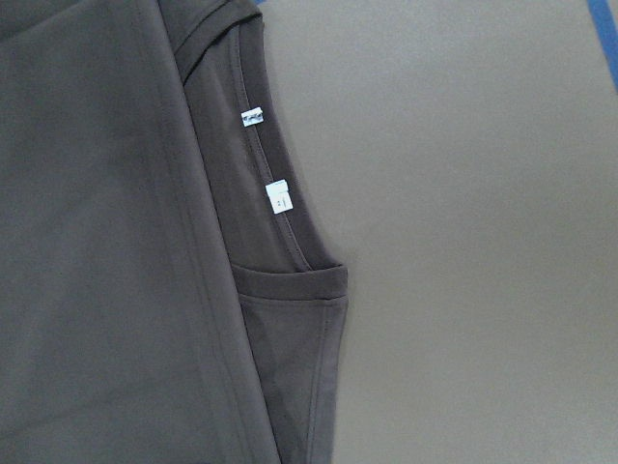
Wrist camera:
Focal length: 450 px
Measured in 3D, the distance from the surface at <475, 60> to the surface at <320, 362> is 20 cm.
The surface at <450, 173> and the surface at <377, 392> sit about 14 cm from each other.
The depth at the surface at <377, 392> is 27 cm.
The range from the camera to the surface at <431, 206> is 26 cm.
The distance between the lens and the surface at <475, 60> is 26 cm.
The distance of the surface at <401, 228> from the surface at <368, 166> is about 4 cm.
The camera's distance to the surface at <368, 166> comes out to 27 cm.
